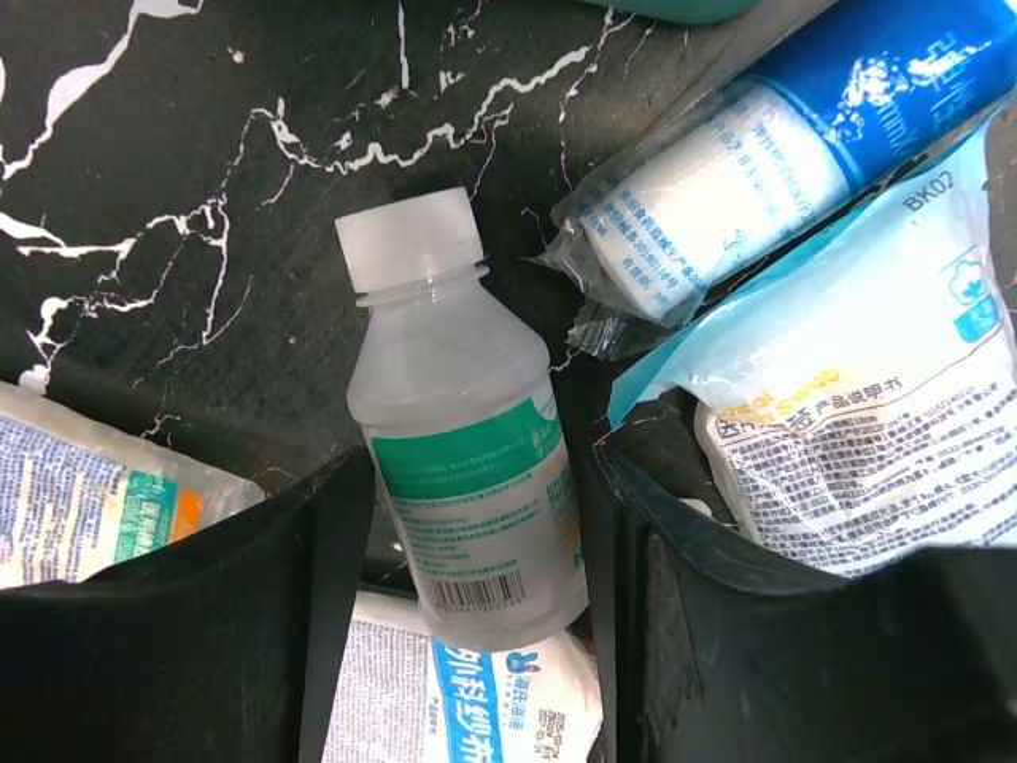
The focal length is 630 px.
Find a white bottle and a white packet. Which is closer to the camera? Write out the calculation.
White bottle: at (450, 396), depth ~ 12.1 cm
White packet: at (418, 700), depth ~ 18.2 cm
Depths: 12.1 < 18.2
Closer to the camera: white bottle
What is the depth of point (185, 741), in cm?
6.3
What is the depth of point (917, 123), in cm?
10.9
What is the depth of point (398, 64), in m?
0.144
